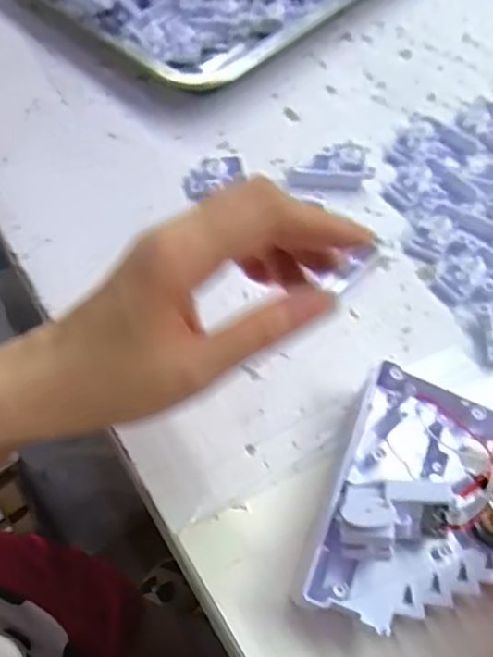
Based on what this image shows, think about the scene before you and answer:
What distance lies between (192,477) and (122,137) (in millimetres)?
274

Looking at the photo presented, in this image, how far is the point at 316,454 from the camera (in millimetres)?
324

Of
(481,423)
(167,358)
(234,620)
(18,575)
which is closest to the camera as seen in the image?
(167,358)

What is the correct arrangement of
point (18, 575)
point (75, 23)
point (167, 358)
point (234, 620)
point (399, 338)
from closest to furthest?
point (167, 358), point (234, 620), point (399, 338), point (18, 575), point (75, 23)

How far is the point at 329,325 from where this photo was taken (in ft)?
1.23

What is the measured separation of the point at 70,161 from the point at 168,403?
270 millimetres

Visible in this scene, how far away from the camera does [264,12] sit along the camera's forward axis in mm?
544

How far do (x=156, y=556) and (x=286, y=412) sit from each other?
2.358ft

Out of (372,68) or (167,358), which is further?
(372,68)

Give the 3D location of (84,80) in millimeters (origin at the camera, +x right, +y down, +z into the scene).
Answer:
(-131, -177, 502)

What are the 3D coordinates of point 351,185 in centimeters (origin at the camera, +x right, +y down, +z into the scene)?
(6.2, -8.1, 45.1)

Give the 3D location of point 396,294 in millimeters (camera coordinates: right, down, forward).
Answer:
(85, -11, 400)

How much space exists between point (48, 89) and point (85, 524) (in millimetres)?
673

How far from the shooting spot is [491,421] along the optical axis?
322mm

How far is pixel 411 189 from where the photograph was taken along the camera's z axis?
0.45m

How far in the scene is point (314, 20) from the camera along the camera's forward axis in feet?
1.73

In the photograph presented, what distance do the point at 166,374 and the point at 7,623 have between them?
11.77 inches

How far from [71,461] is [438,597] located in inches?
27.60

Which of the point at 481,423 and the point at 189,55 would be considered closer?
the point at 481,423

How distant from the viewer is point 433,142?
1.554 ft

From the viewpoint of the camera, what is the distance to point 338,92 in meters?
0.52

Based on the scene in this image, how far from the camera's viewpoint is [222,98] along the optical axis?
0.49m
